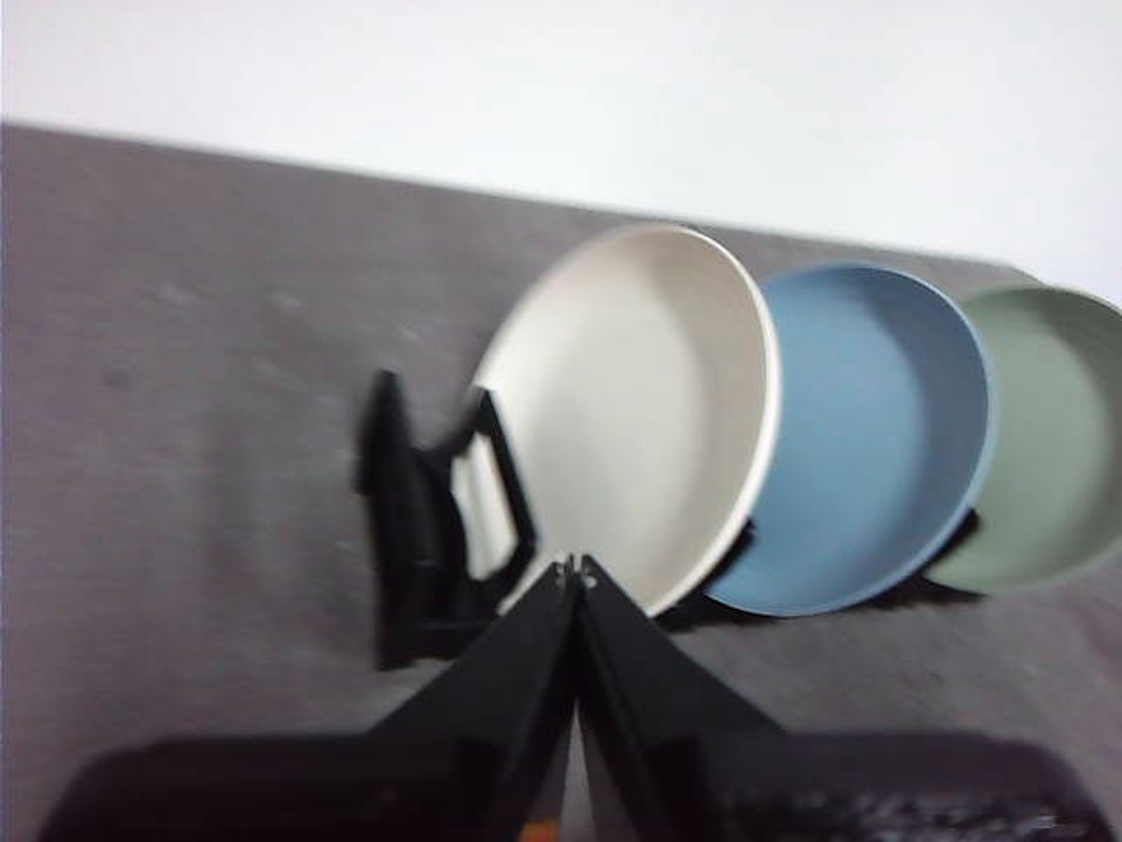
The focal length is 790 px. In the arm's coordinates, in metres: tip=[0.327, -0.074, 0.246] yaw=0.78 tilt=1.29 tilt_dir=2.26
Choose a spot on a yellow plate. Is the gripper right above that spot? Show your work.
Yellow plate: at (635, 416)
Where the gripper would land: below the picture
Error right in the picture ~ 0.071 m
Error up in the picture ~ 0.229 m
Picture right, in the arm's axes = (cos(yaw), sin(yaw)) = (cos(0.78), sin(0.78)) = (0.711, 0.703)
Picture up, in the arm's axes = (-sin(yaw), cos(yaw)) = (-0.703, 0.711)
Move = error right * picture right + error up * picture up = 0.071 * (0.711, 0.703) + 0.229 * (-0.703, 0.711) = (-0.111, 0.213) m
Goal = tip + move = (0.327, -0.074) + (-0.111, 0.213) = (0.216, 0.139) m
Length of the move = sqrt((-0.111)**2 + 0.213**2) = 0.240 m
Lined up (within 0.02 m)? 0.240 >= 0.02, so no
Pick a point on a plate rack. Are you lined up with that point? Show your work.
Plate rack: at (423, 528)
Where the gripper would land: below the picture
Error right in the picture ~ -0.019 m
Error up in the picture ~ 0.150 m
Picture right, in the arm's axes = (cos(yaw), sin(yaw)) = (cos(0.78), sin(0.78)) = (0.711, 0.703)
Picture up, in the arm's axes = (-sin(yaw), cos(yaw)) = (-0.703, 0.711)
Move = error right * picture right + error up * picture up = -0.019 * (0.711, 0.703) + 0.150 * (-0.703, 0.711) = (-0.119, 0.093) m
Goal = tip + move = (0.327, -0.074) + (-0.119, 0.093) = (0.208, 0.019) m
Length of the move = sqrt((-0.119)**2 + 0.093**2) = 0.151 m
Lined up (within 0.02 m)? 0.151 >= 0.02, so no
